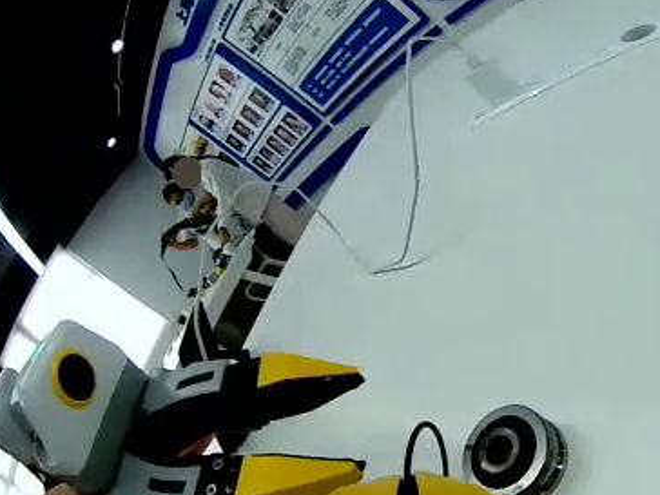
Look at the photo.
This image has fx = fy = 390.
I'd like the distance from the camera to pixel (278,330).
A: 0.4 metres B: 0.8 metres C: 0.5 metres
C: 0.5 metres
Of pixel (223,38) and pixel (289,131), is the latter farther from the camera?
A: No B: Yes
B: Yes
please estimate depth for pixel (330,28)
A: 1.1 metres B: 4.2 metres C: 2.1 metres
C: 2.1 metres
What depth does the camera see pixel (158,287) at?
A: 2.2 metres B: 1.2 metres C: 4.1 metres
C: 4.1 metres
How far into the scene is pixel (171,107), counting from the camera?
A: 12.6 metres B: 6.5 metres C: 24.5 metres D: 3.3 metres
D: 3.3 metres
